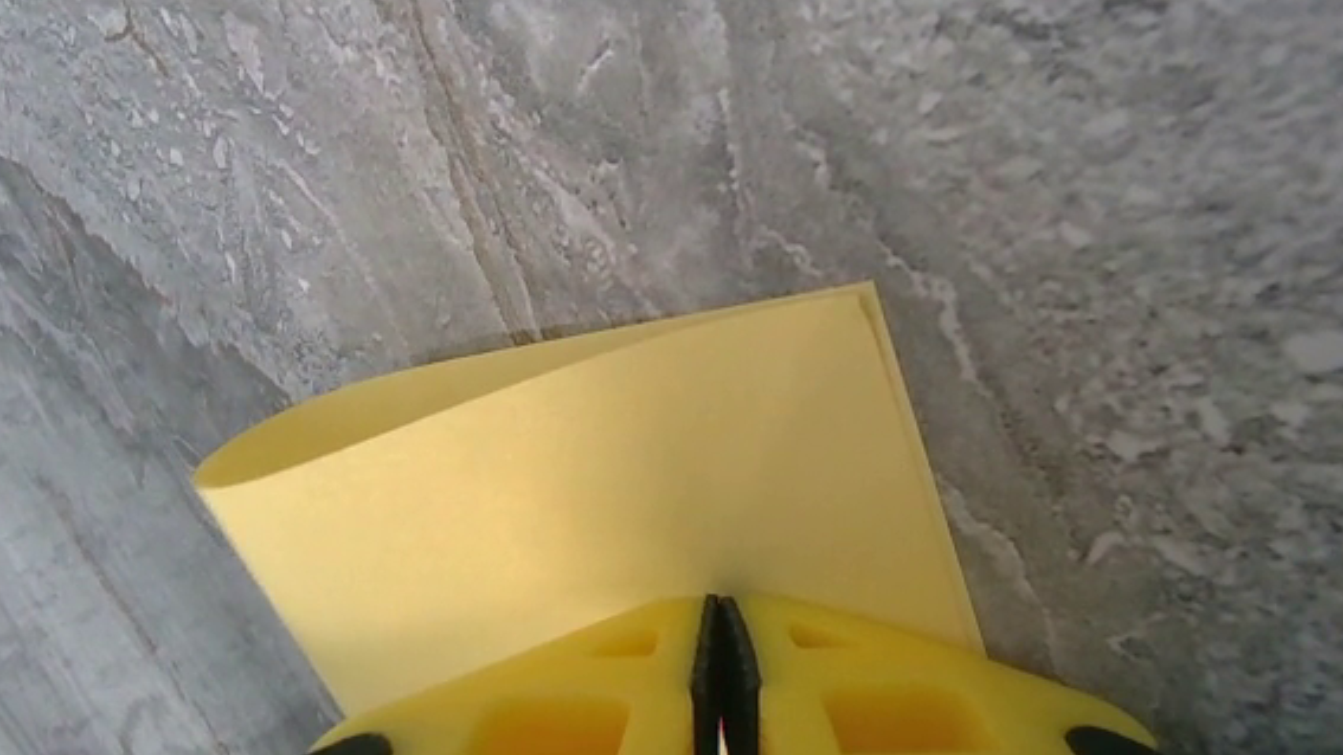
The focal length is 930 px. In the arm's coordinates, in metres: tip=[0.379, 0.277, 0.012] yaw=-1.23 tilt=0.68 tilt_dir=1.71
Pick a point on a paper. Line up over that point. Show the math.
Paper: pixel (448, 517)
Spot straight below the gripper: (738, 628)
Gap right in the picture ≈ -0.034 m
Gap up in the picture ≈ 0.005 m
Picture right, in the arm's axes = (cos(yaw), sin(yaw)) = (cos(-1.23), sin(-1.23)) = (0.334, -0.942)
Picture up, in the arm's axes = (-sin(yaw), cos(yaw)) = (0.942, 0.334)
Move = gap right * picture right + gap up * picture up = -0.034 * (0.334, -0.942) + 0.005 * (0.942, 0.334) = (-0.007, 0.034) m
Goal = tip + move = (0.379, 0.277) + (-0.007, 0.034) = (0.372, 0.311) m
Distance to move = sqrt((-0.007)^2 + 0.034^2) = 0.035 m
Lined up to begin with (within 0.02 m)? 0.035 >= 0.02, so no
